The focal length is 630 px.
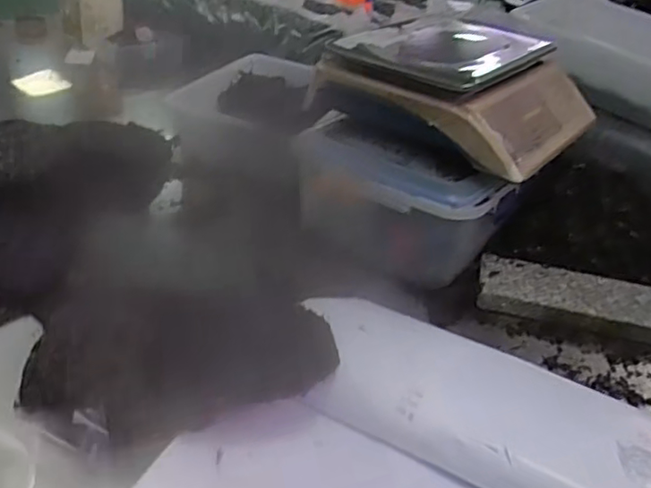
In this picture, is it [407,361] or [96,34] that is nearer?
[407,361]

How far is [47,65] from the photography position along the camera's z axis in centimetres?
166.5

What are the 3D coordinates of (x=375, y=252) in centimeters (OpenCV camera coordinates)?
(6.7, 1.2, 84.4)

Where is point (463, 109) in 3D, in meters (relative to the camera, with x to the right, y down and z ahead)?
(0.172, -0.168, 0.785)

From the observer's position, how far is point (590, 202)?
3.158ft

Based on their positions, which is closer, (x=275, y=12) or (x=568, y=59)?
(x=568, y=59)

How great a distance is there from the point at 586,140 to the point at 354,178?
1.770 ft

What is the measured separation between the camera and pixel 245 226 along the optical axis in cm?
99.0

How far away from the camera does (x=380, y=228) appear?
2.738 feet

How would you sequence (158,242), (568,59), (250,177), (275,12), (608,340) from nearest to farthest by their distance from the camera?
(608,340) < (158,242) < (250,177) < (568,59) < (275,12)

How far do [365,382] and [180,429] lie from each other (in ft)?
0.604

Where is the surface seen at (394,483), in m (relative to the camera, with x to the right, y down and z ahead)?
(0.062, 0.216, 0.567)

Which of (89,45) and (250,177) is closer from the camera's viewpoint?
(250,177)

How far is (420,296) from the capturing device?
2.795 ft

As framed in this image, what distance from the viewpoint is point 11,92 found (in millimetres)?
1676

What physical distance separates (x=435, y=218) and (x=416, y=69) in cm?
19.9

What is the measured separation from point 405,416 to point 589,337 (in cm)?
34.4

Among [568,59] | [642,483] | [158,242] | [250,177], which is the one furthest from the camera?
[568,59]

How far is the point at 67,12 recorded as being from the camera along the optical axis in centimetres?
159.1

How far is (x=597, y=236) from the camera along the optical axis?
3.062 feet

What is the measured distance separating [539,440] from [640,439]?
0.377 feet

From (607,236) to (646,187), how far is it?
0.671ft

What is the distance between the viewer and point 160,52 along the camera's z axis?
1.505 m
